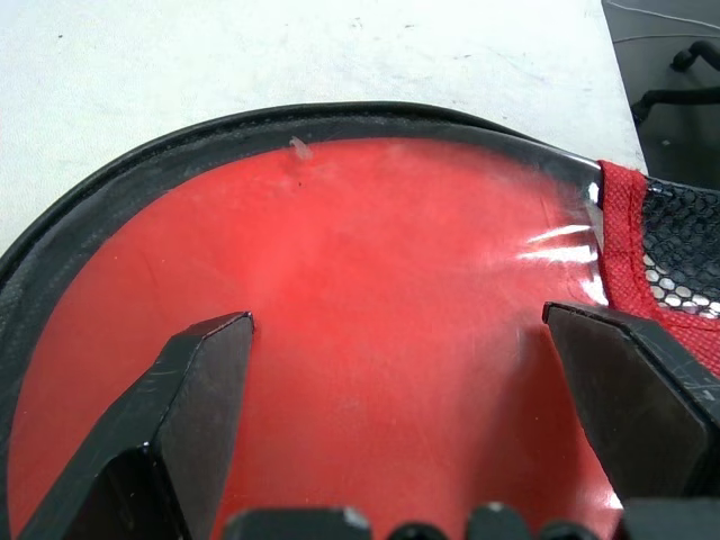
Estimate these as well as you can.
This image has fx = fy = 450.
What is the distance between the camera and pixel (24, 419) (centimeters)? 9.3 centimeters
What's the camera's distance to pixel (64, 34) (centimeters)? 16.0 centimeters
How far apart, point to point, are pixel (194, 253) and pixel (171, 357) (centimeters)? 4.7 centimeters
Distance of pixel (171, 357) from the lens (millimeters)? 74 millimeters
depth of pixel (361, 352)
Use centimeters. 10.6 centimeters
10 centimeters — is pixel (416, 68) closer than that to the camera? no
